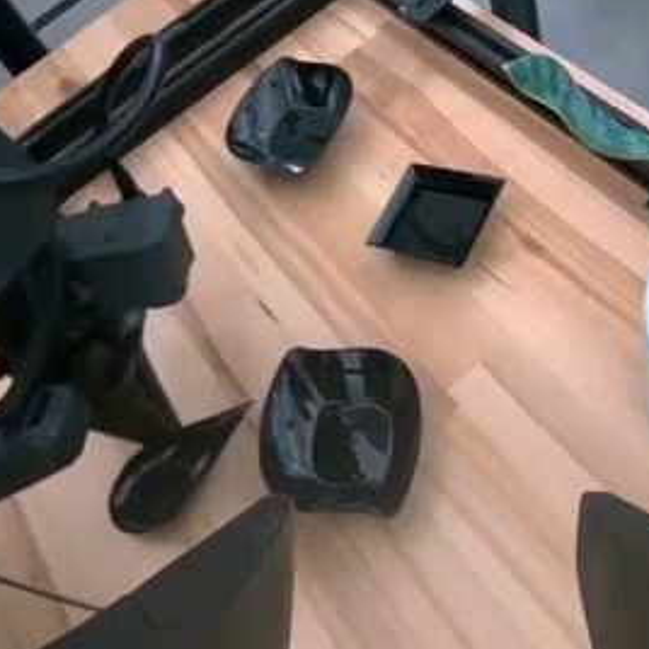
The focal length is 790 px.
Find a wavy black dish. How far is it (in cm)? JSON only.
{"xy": [340, 408], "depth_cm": 38.5}
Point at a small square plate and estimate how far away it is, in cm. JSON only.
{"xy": [441, 202], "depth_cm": 45.9}
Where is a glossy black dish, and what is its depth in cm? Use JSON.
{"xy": [286, 119], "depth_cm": 51.0}
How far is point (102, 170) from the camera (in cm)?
57.9
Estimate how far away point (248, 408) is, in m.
0.438
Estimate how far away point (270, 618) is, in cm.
8.5
